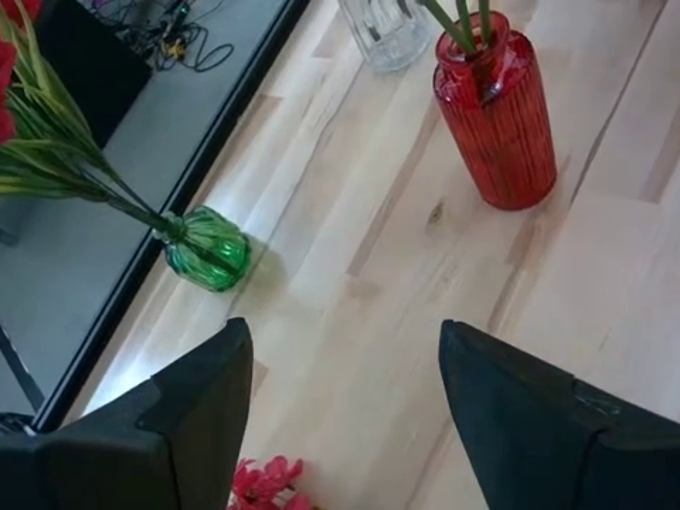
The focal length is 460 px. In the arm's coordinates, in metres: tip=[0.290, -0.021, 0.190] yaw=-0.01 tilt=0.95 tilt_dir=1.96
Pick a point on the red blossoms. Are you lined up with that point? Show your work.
Red blossoms: pixel (267, 480)
Going straight down, the gripper lands at: (492, 437)
Offset right in the picture ~ -0.143 m
Offset up in the picture ~ -0.019 m
Picture right, in the arm's axes = (cos(yaw), sin(yaw)) = (cos(-0.01), sin(-0.01)) = (1.000, -0.010)
Picture up, in the arm's axes = (-sin(yaw), cos(yaw)) = (0.010, 1.000)
Move = offset right * picture right + offset up * picture up = -0.143 * (1.000, -0.010) + (-0.019) * (0.010, 1.000) = (-0.143, -0.018) m
Goal = tip + move = (0.290, -0.021) + (-0.143, -0.018) = (0.147, -0.039) m
Length of the move = sqrt((-0.143)**2 + (-0.018)**2) = 0.144 m
Lined up (within 0.02 m)? 0.144 >= 0.02, so no
